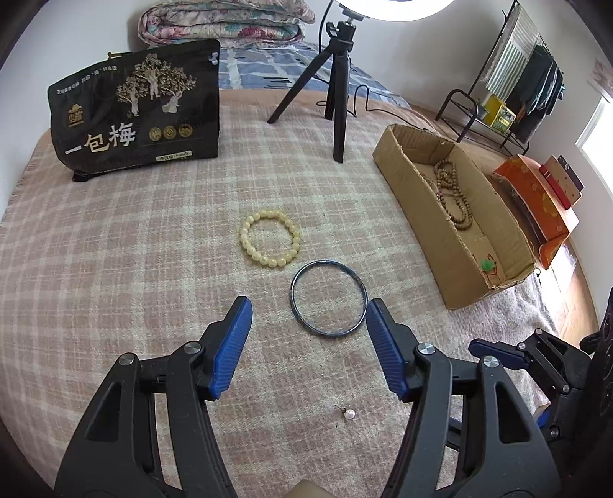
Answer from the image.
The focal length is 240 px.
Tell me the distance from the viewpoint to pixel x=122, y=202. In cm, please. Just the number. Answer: 20.2
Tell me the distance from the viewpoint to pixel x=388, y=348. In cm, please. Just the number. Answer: 8.2
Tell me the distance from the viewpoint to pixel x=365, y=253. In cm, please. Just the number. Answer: 23.5
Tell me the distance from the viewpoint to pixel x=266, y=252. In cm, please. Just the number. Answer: 21.1
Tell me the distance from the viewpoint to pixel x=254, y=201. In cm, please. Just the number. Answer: 24.2
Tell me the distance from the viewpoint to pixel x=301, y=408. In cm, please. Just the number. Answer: 14.3
